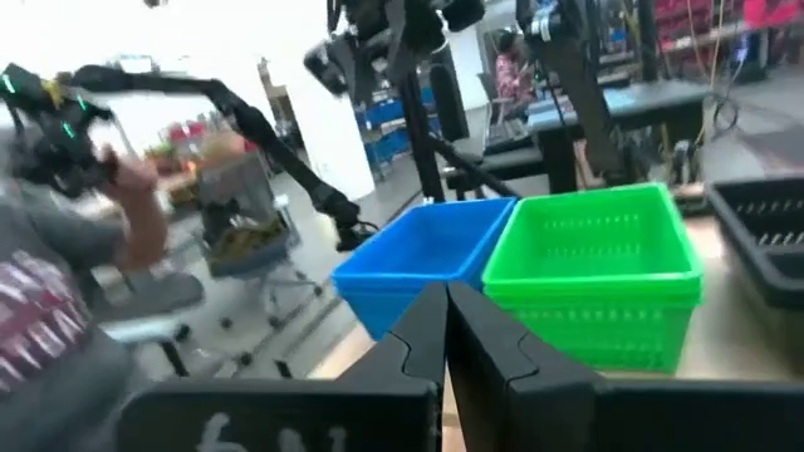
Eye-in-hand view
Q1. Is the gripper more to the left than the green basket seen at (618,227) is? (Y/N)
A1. Y

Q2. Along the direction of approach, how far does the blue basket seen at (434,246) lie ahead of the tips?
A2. about 318 millimeters

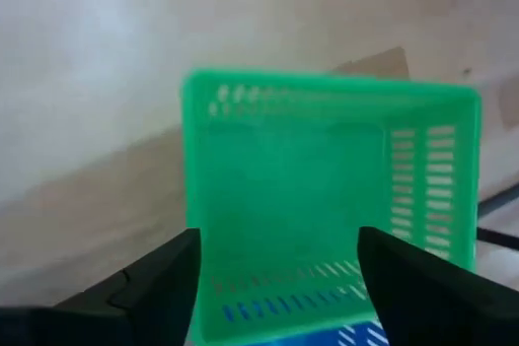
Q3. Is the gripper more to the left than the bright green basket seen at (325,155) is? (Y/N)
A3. Y

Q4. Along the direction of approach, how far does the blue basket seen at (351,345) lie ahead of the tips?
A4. about 81 millimeters

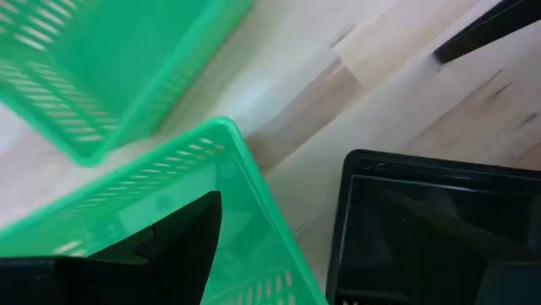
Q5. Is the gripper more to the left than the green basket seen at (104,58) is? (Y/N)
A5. N

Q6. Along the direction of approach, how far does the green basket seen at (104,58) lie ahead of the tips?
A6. about 102 millimeters

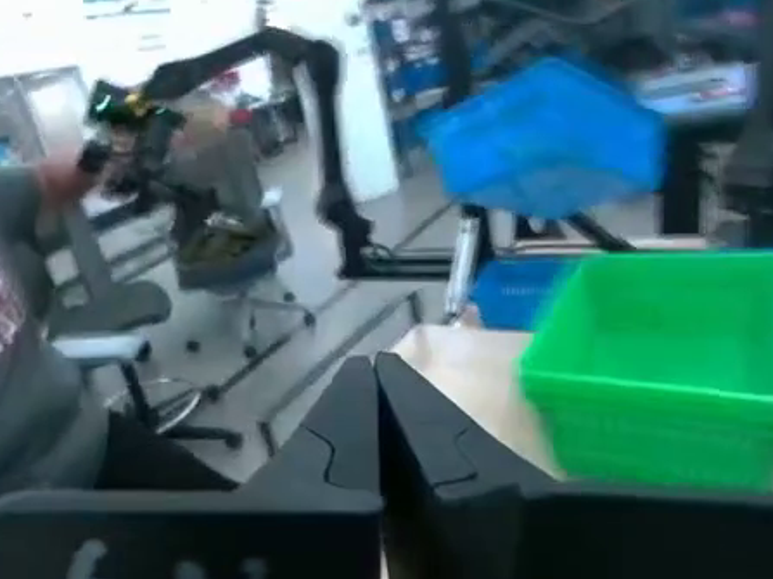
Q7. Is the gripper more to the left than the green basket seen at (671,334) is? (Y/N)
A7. Y

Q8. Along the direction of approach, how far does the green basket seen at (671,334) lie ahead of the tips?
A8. about 227 millimeters

